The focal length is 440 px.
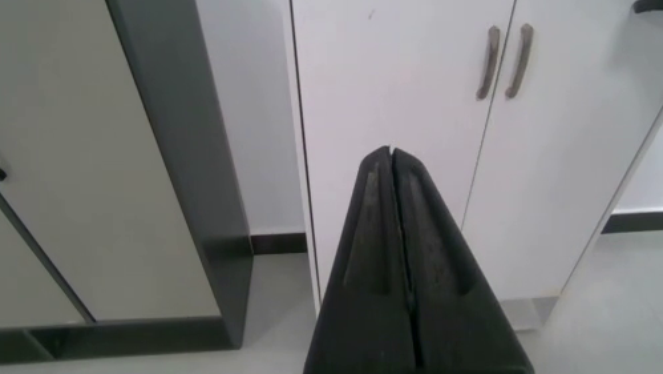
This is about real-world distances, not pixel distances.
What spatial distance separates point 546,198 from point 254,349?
636mm

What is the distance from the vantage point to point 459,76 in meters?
0.508

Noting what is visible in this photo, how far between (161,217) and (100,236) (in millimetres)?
104

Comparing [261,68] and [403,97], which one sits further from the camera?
[261,68]

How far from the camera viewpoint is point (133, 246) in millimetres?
685

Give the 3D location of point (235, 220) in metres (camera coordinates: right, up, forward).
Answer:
(-0.198, -0.069, 0.919)

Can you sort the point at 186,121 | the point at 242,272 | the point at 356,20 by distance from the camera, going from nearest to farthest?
the point at 356,20
the point at 186,121
the point at 242,272

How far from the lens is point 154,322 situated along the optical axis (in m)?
0.822

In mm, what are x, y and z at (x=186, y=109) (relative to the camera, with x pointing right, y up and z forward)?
(-210, 112, 643)

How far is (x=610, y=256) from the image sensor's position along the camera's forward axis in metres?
1.015

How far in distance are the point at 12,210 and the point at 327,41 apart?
501 millimetres

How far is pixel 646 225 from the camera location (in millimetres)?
1072

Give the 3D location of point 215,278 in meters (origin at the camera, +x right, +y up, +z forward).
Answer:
(-0.199, -0.159, 0.765)

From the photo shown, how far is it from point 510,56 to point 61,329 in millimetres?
951

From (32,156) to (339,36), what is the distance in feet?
1.360

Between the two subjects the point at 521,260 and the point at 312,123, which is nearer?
the point at 312,123

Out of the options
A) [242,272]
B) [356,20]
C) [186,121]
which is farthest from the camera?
[242,272]

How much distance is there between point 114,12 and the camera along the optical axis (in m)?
0.452

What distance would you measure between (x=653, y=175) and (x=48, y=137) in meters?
1.205

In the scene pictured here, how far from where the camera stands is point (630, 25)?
46.9 centimetres

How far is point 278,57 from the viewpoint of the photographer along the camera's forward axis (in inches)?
29.98

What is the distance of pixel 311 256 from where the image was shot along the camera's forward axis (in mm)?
711

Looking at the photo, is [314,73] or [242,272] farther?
[242,272]
